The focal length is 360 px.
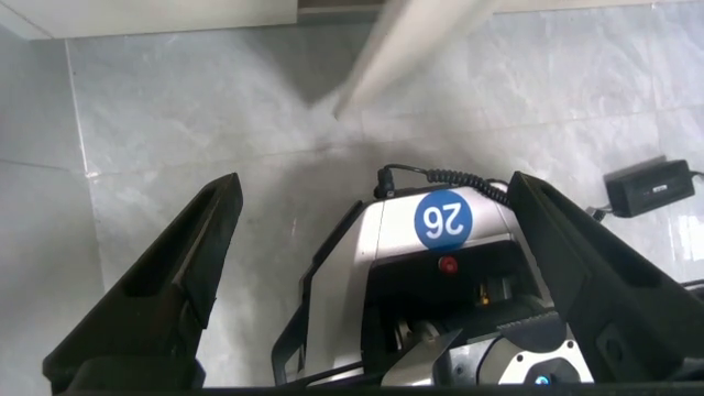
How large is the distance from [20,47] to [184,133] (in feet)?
0.88

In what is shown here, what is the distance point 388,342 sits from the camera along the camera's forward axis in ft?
1.84

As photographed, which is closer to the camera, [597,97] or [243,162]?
[243,162]

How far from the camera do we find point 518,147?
88.5cm

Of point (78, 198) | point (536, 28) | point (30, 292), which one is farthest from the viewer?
point (536, 28)

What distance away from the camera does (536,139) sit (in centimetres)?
89.3

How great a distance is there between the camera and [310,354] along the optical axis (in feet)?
1.79

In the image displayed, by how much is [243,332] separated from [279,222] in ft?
0.82

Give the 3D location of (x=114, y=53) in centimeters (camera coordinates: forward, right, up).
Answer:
(69.9, -46.2, 29.5)

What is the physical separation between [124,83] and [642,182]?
1.22m

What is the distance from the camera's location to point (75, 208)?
658 millimetres

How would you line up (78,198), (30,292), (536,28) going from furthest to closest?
(536,28) → (78,198) → (30,292)

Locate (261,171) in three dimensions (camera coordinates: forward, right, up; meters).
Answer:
(0.768, -0.189, 0.068)

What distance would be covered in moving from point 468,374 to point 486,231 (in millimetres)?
276

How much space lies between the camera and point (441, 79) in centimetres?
83.6

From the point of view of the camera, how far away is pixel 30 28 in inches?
20.64

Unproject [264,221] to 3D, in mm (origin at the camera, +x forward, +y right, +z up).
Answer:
(772, -182, -40)

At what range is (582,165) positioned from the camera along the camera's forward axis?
36.29 inches

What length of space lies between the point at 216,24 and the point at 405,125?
43.7 centimetres

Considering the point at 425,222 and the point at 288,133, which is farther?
the point at 288,133

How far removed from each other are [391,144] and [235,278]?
1.482ft

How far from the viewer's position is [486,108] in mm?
863

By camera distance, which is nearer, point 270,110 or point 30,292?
point 30,292
